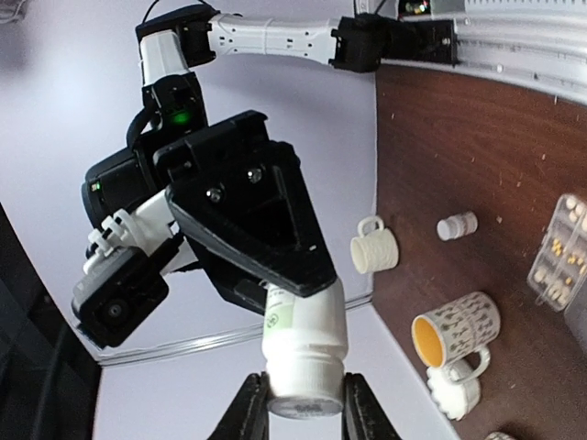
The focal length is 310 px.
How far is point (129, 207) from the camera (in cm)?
19.9
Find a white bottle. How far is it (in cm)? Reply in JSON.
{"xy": [304, 329], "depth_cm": 9.3}
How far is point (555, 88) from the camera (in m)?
0.227
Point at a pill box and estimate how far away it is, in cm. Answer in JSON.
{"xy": [557, 275], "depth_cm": 27.6}
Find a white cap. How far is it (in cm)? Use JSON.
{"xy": [304, 380], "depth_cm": 8.4}
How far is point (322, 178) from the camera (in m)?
0.753
